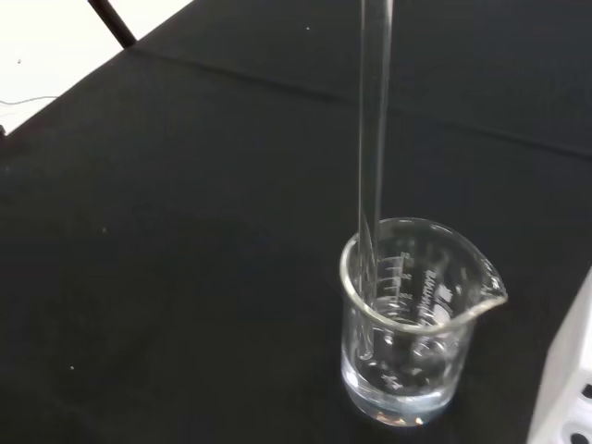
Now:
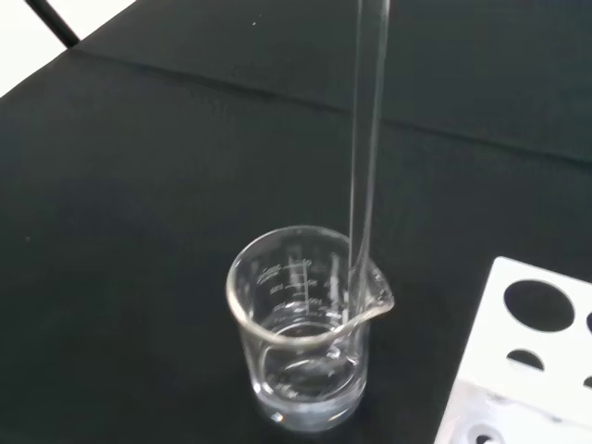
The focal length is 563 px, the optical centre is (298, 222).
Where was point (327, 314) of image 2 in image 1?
[417, 309]
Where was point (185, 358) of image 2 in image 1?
[268, 349]
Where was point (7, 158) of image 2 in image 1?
[75, 151]
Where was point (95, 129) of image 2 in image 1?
[160, 125]
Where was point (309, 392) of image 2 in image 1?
[412, 383]
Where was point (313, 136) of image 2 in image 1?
[377, 139]
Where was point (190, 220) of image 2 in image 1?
[261, 216]
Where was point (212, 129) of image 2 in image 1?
[275, 129]
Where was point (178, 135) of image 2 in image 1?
[243, 134]
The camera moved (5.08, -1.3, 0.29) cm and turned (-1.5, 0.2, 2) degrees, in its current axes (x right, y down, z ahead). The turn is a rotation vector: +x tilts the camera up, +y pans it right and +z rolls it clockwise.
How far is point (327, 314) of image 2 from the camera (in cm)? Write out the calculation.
Match in image 1: (417, 309)
Lens distortion: small
Corrected for the turn = (417, 309) rotated by (1.5, -0.2, -2) degrees = (417, 290)
Shift in x = 417 - 327 = 90 px
Pixels from centre = 417 - 298 = 119 px
Depth = (focal length * move right - pixels from centre * move ahead) / shift = (563 * 5.08 - 119 * 0.29) / 90 = (2860.04 - 34.51) / 90 = 2825.53 / 90 = 31.4 cm
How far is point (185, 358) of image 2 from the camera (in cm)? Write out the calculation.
Match in image 1: (268, 349)
Lens distortion: small
Corrected for the turn = (268, 349) rotated by (1.5, -0.2, -2) degrees = (270, 335)
Shift in x = 270 - 185 = 85 px
Pixels from centre = 270 - 298 = -28 px
Depth = (focal length * move right - pixels from centre * move ahead) / shift = (563 * 5.08 - (-28) * 0.29) / 85 = (2860.04 - (-8.12)) / 85 = 2868.16 / 85 = 33.7 cm
